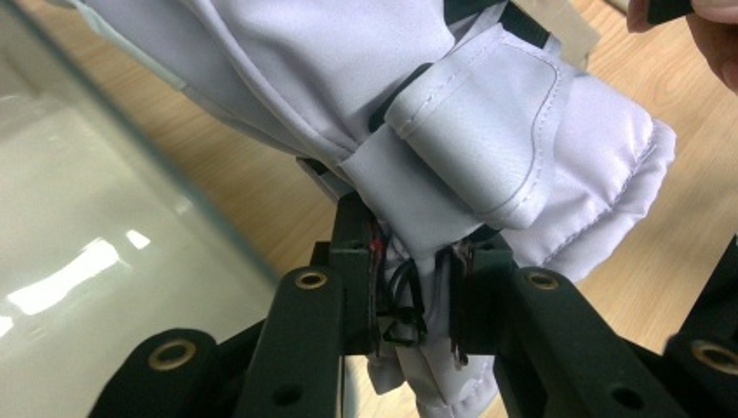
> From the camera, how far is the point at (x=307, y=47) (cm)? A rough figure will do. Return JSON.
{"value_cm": 7}
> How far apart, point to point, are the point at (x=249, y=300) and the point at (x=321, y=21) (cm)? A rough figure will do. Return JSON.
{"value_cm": 18}
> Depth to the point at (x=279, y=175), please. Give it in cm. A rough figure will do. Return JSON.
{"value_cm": 25}
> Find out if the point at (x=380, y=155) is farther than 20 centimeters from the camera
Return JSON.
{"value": false}
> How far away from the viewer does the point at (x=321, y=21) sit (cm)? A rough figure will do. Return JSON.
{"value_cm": 8}
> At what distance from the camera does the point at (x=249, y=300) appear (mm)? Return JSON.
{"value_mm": 221}
